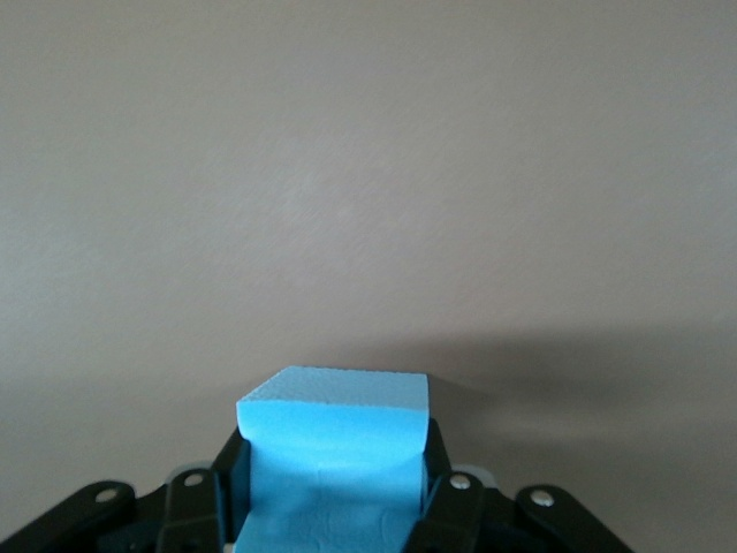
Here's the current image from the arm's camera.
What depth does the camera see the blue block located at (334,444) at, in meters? 0.132 meters
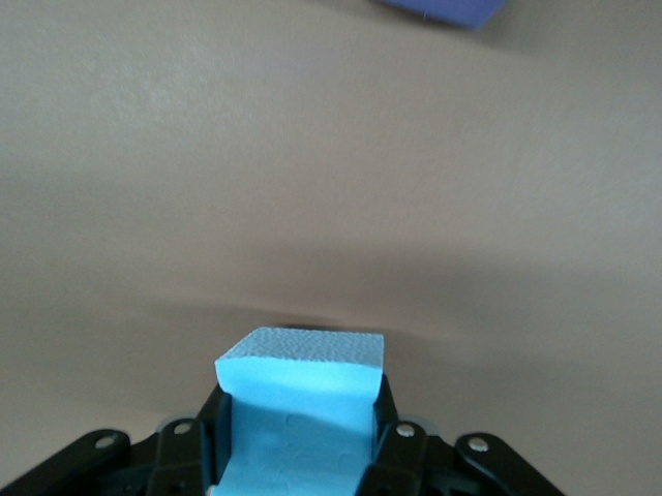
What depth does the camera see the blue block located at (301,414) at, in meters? 0.133 meters
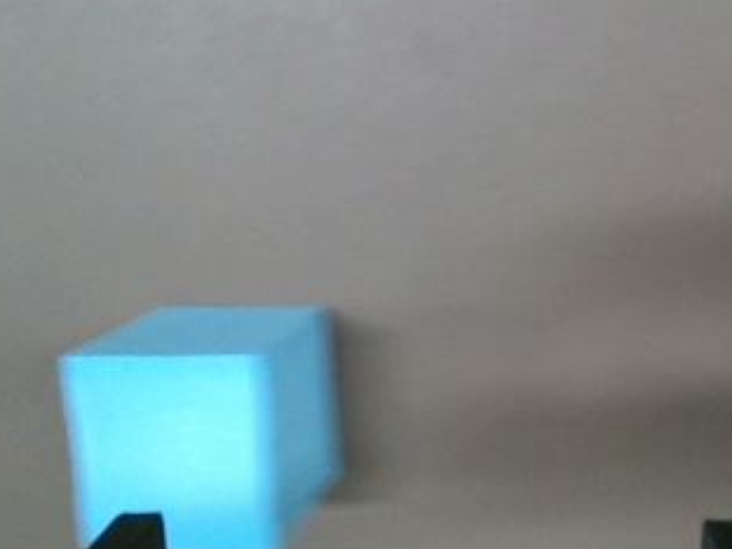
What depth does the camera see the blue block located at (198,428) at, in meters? 0.251 meters
